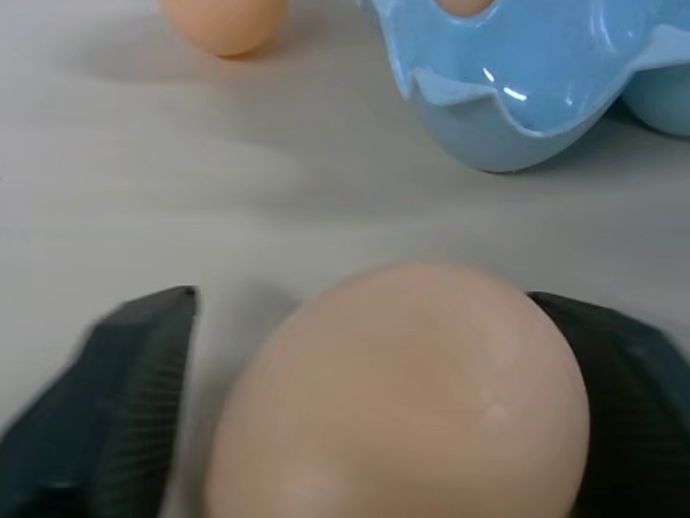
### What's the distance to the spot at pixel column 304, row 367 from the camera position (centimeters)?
Somewhere near 7.1 centimeters.

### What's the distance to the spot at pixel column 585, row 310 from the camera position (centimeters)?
Somewhere near 8.9 centimeters.

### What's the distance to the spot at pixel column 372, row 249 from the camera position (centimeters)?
Somewhere near 12.8 centimeters.

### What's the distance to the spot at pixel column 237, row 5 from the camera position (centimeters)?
Somewhere near 16.1 centimeters.

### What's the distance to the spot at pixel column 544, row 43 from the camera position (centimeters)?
Somewhere near 14.1 centimeters.

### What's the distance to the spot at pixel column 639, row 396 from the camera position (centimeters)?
Somewhere near 7.1 centimeters.

